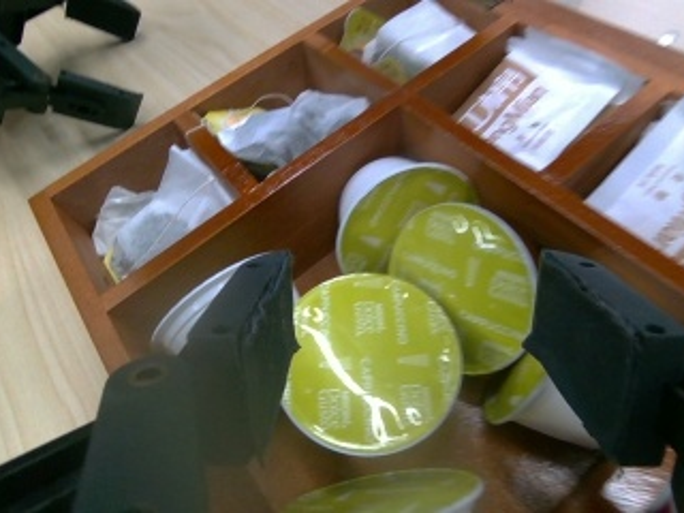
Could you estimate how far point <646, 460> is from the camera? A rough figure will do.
I'd estimate 7 cm.

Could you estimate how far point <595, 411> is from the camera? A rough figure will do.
I'd estimate 7 cm.

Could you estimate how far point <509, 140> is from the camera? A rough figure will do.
I'd estimate 17 cm.

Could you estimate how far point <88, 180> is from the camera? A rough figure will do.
I'd estimate 18 cm.

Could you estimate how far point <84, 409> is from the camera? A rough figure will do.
I'd estimate 19 cm.

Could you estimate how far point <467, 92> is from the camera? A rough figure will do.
I'd estimate 18 cm.

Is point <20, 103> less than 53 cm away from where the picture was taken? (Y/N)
Y.

